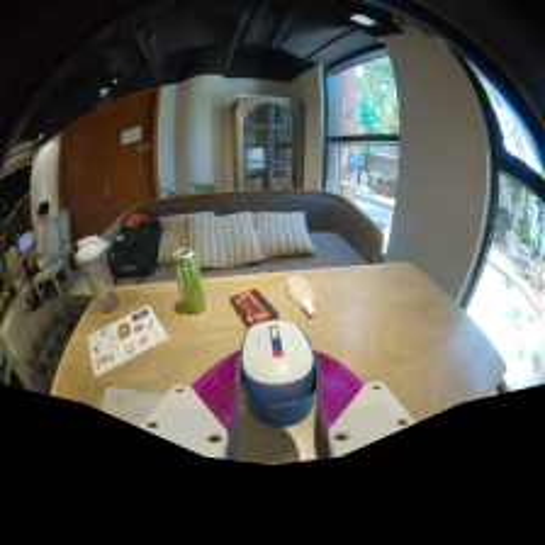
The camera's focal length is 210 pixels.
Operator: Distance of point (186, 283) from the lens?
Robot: I'd say 17.6 inches.
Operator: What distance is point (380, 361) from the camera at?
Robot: I'd estimate 14.2 inches.
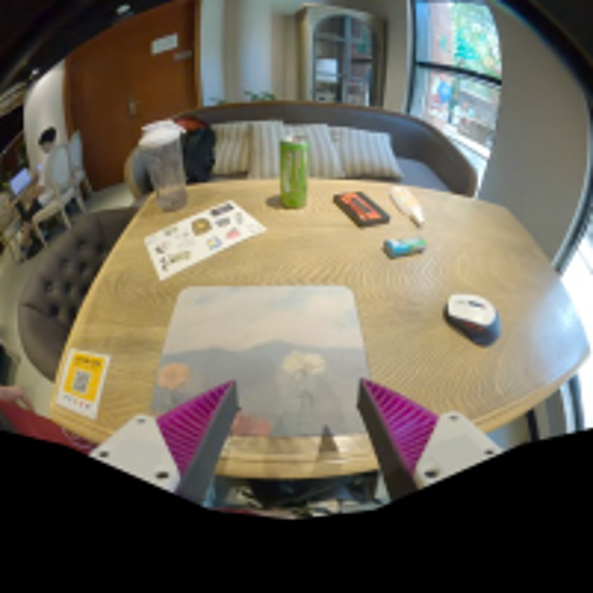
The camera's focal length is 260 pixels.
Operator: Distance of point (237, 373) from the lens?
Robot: I'd say 11.4 inches.
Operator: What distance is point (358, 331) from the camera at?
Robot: I'd estimate 13.0 inches.
